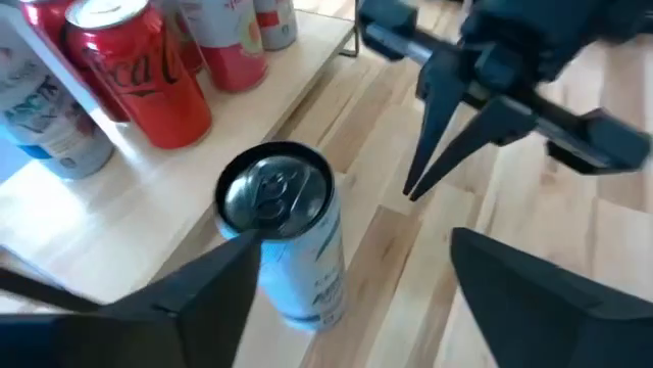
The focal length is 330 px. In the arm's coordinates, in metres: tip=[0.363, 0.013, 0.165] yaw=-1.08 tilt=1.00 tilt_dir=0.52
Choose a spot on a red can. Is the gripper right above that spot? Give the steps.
Red can: at (51, 31)
Where the gripper would land: (355, 353)
Offset right in the picture ≈ -0.224 m
Offset up in the picture ≈ 0.197 m
Picture right, in the arm's axes = (cos(yaw), sin(yaw)) = (cos(-1.08), sin(-1.08)) = (0.471, -0.882)
Picture up, in the arm's axes = (-sin(yaw), cos(yaw)) = (0.882, 0.471)
Move = offset right × picture right + offset up × picture up = -0.224 × (0.471, -0.882) + 0.197 × (0.882, 0.471) = (0.068, 0.290) m
New position = tip + move = (0.363, 0.013) + (0.068, 0.290) = (0.431, 0.303) m
Distance to move = √(0.068² + 0.290²) = 0.298 m
Lined up (within 0.02 m)? 0.298 ≥ 0.02, so no
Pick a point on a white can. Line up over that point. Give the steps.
White can: at (280, 20)
Where the gripper would land: (355, 353)
Offset right in the picture ≈ -0.069 m
Offset up in the picture ≈ 0.319 m
Picture right, in the arm's axes = (cos(yaw), sin(yaw)) = (cos(-1.08), sin(-1.08)) = (0.471, -0.882)
Picture up, in the arm's axes = (-sin(yaw), cos(yaw)) = (0.882, 0.471)
Move = offset right × picture right + offset up × picture up = -0.069 × (0.471, -0.882) + 0.319 × (0.882, 0.471) = (0.249, 0.211) m
New position = tip + move = (0.363, 0.013) + (0.249, 0.211) = (0.612, 0.224) m
Distance to move = √(0.249² + 0.211²) = 0.326 m
Already lined up (within 0.02 m)? 0.326 ≥ 0.02, so no
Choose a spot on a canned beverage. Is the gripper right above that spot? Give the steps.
Canned beverage: at (275, 190)
Where the gripper would land: (355, 353)
Offset right in the picture ≈ -0.034 m
Offset up in the picture ≈ 0.035 m
Picture right, in the arm's axes = (cos(yaw), sin(yaw)) = (cos(-1.08), sin(-1.08)) = (0.471, -0.882)
Picture up, in the arm's axes = (-sin(yaw), cos(yaw)) = (0.882, 0.471)
Move = offset right × picture right + offset up × picture up = -0.034 × (0.471, -0.882) + 0.035 × (0.882, 0.471) = (0.015, 0.046) m
New position = tip + move = (0.363, 0.013) + (0.015, 0.046) = (0.378, 0.059) m
Distance to move = √(0.015² + 0.046²) = 0.048 m
Lined up (within 0.02 m)? 0.048 ≥ 0.02, so no
